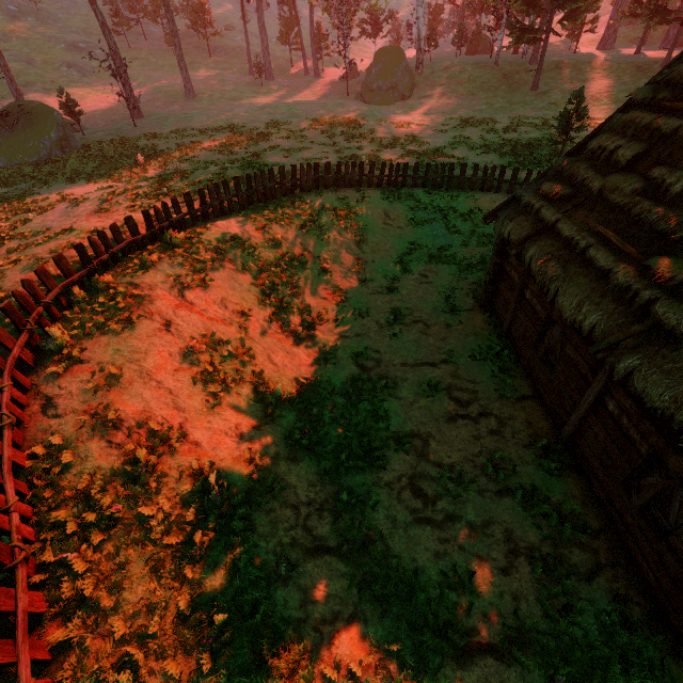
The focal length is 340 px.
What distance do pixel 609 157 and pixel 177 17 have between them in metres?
99.7

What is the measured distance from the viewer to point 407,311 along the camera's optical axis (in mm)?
12805

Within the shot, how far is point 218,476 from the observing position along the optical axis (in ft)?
23.0

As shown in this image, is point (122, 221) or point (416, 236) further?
point (416, 236)

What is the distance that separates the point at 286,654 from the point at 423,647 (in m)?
2.33

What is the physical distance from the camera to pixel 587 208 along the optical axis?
827cm

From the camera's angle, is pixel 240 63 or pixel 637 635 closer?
pixel 637 635

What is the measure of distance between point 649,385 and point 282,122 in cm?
3657

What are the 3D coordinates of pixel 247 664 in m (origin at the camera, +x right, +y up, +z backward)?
(-1.39, -4.74, -5.01)

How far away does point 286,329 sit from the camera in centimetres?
1152

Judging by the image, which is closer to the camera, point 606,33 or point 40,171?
point 40,171

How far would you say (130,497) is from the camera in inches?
239

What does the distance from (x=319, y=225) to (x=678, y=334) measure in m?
12.8

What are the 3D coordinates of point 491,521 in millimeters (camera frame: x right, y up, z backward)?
(3173, -3805, -7227)

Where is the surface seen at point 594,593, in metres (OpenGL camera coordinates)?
(4.62, -4.60, -6.22)

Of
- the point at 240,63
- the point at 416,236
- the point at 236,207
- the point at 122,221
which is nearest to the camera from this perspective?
the point at 122,221

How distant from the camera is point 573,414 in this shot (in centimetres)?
800

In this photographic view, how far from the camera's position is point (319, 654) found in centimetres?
538

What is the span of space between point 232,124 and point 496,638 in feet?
129

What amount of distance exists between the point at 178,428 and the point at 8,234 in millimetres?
14298

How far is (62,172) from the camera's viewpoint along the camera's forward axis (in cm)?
2370

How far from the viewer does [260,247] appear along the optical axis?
523 inches

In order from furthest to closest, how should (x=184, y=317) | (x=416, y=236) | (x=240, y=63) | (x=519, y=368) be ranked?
(x=240, y=63), (x=416, y=236), (x=519, y=368), (x=184, y=317)
